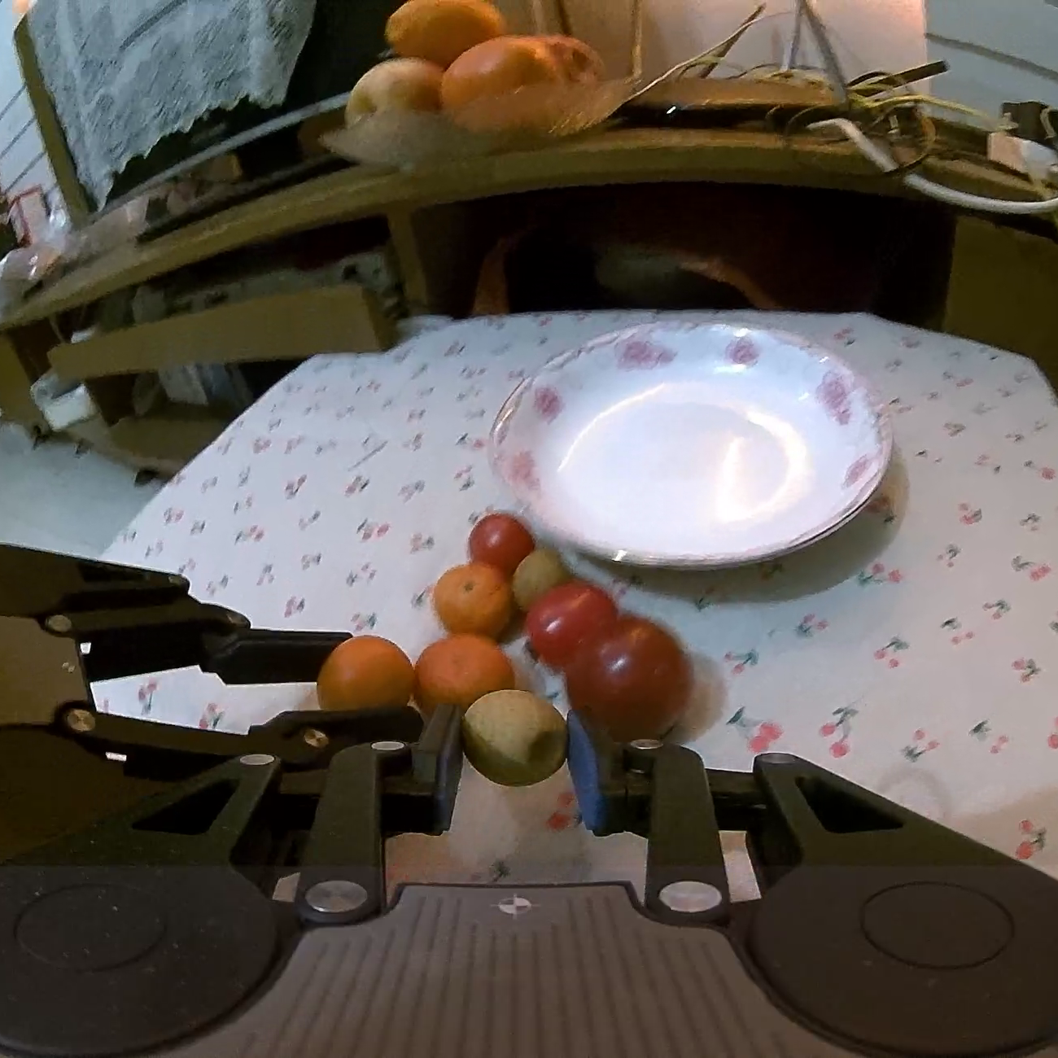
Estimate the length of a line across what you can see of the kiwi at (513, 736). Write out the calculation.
Actual size ≈ 2.2 cm
Edges: (513, 690), (513, 787)
Size in the image = 787 - 690 = 97 px
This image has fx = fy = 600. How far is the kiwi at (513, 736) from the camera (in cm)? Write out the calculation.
Depth = focal length · actual size / size in the image = 600 · 2.2 / 97 = 13.6 cm
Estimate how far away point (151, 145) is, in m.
0.571
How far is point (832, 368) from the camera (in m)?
0.253
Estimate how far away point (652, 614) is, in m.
0.223
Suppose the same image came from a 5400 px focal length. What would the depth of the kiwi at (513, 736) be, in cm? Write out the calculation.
Depth = focal length · actual size / size in the image = 5400 · 2.2 / 97 = 122.5 cm
